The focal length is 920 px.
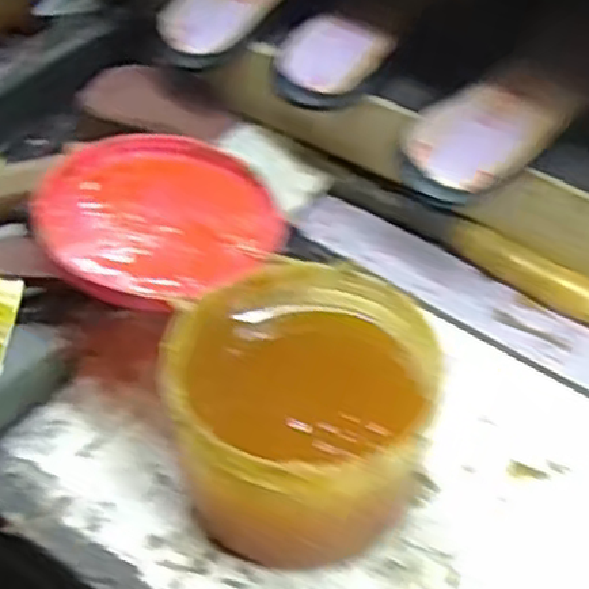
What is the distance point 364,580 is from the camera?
41.0 cm

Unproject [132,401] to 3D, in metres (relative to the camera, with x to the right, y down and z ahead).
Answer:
(-0.086, 0.056, 0.481)

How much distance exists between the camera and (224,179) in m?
0.476

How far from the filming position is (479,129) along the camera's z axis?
1.671 feet

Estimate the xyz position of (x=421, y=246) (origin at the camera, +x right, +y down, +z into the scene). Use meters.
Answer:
(0.079, -0.029, 0.574)

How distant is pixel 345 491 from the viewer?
1.200ft

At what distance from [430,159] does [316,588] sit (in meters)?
0.237

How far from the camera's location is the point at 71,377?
50.2cm

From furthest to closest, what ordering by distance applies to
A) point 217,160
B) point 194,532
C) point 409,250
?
point 409,250
point 217,160
point 194,532

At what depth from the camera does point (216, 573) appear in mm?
413

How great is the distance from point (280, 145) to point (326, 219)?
0.202 ft

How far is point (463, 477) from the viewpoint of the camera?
45.7 cm

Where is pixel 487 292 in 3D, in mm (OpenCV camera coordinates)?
(114, -1, 545)

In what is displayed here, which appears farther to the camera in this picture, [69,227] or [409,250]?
[409,250]

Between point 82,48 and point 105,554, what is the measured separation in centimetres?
38.0

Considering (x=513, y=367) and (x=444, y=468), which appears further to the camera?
(x=513, y=367)

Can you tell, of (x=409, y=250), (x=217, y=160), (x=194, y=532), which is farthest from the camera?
(x=409, y=250)

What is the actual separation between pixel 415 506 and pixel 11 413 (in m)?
0.211

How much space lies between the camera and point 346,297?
1.443 ft

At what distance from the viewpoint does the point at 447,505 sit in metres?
0.443

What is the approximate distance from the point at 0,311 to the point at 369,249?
330 mm

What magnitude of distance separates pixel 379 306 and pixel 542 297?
14.6 cm
